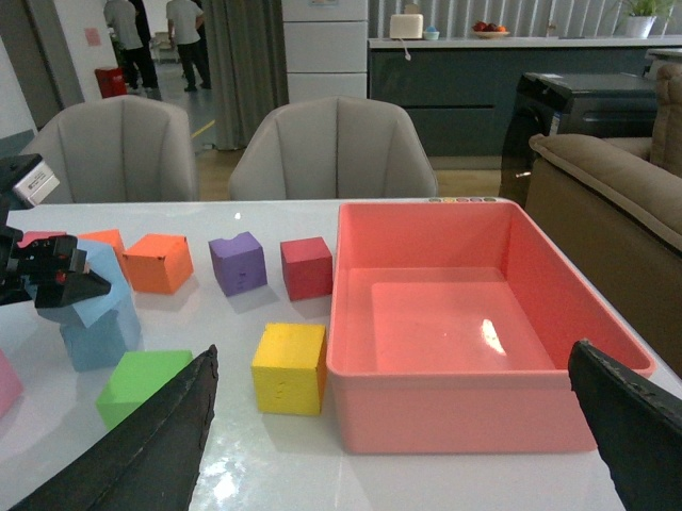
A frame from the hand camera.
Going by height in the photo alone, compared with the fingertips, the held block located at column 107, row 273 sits higher.
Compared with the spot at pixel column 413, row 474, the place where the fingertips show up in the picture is higher.
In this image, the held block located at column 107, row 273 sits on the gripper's left.
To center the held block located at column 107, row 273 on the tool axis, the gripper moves 0.24 meters to the left and 0.15 meters down.
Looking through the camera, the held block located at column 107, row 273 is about 0.42 meters away.
